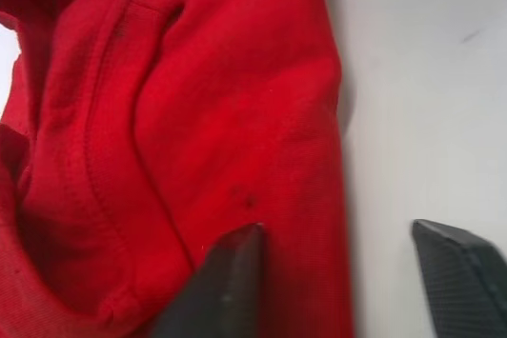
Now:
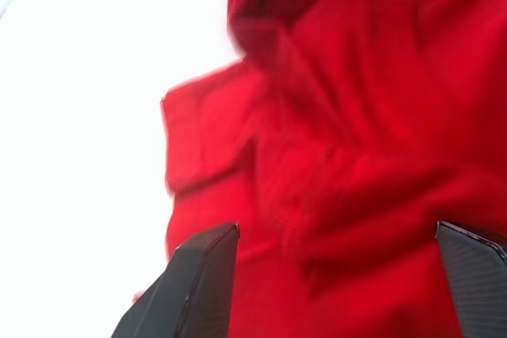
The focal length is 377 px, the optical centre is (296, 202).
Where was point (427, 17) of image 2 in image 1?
out of view
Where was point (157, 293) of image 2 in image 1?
on the gripper
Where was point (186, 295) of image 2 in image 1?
on the gripper
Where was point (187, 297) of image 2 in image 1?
on the gripper
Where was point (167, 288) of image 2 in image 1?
on the gripper
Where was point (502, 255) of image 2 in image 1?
on the gripper
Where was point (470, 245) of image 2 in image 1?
on the gripper
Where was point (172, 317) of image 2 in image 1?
on the gripper
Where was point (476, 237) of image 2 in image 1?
on the gripper
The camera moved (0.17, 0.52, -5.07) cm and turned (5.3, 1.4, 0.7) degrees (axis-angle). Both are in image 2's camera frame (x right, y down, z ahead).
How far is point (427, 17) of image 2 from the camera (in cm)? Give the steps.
Same point in image 1: out of view, so can't triangulate
Depth by eye ≈ 15.7 cm
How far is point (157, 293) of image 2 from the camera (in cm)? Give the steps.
Same point in image 1: it moves with the camera, so can't triangulate
Depth by eye ≈ 6.7 cm
